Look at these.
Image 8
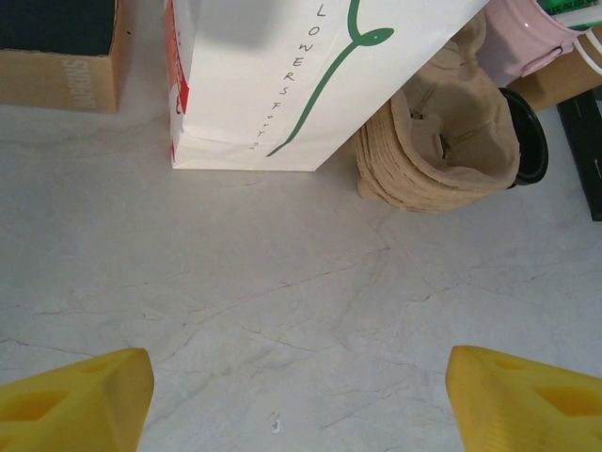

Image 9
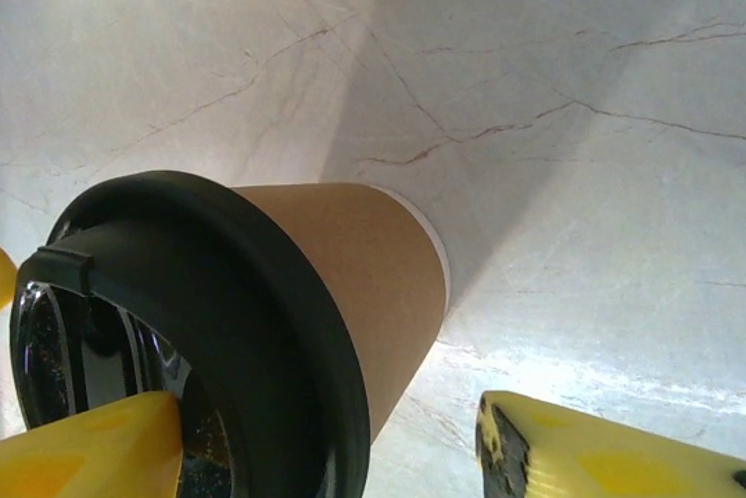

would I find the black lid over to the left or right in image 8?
right

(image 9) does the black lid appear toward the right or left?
left

